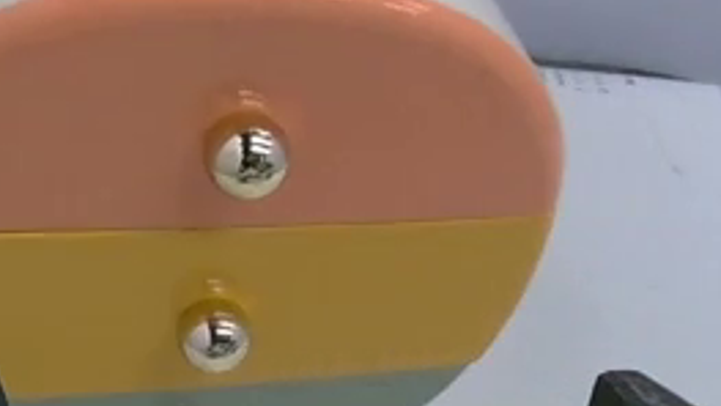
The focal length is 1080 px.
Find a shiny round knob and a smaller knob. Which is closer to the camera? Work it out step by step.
Shiny round knob: pixel (250, 163), depth ≈ 27.5 cm
Smaller knob: pixel (220, 341), depth ≈ 32.4 cm
Compare the depths: 27.5 < 32.4
Closer to the camera: shiny round knob
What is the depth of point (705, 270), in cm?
60.4
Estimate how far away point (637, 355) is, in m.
0.550
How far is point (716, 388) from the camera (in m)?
0.548
